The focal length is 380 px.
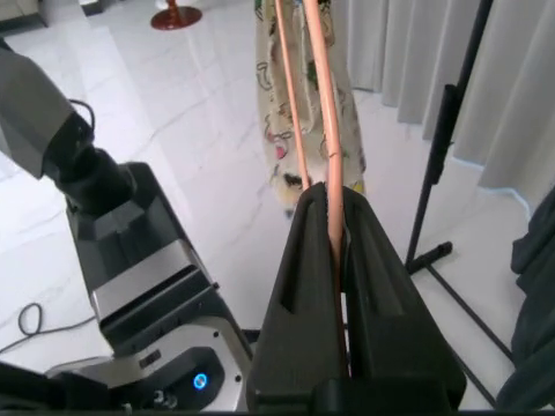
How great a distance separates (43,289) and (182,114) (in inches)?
44.63

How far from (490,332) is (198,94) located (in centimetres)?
191.5

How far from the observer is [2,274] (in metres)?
1.510

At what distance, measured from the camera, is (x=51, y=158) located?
487 millimetres

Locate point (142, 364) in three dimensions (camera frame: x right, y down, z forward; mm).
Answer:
(-159, 186, 448)

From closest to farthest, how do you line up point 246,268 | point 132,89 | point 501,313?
point 501,313 → point 246,268 → point 132,89

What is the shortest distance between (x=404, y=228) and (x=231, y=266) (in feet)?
2.245

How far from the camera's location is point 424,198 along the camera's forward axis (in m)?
1.020

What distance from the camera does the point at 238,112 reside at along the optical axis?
2.066 m

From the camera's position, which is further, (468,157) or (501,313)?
(468,157)

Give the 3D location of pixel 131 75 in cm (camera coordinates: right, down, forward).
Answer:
(-95.6, -86.8, 249.7)

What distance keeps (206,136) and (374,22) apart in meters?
1.006

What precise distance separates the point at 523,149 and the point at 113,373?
1.478 metres

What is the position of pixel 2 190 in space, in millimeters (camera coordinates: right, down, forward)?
(-1315, -86, 1850)

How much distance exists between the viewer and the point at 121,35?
2.941 m

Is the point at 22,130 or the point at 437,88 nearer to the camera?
the point at 22,130

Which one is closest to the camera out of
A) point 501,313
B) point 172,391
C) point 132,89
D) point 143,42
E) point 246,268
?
point 172,391

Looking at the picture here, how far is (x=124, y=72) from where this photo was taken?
8.349 ft

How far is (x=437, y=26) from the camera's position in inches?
56.78

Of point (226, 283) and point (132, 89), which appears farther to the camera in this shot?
point (132, 89)

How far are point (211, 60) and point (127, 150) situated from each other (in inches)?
35.73

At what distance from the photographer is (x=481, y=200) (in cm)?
147.7

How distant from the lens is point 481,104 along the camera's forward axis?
55.78 inches
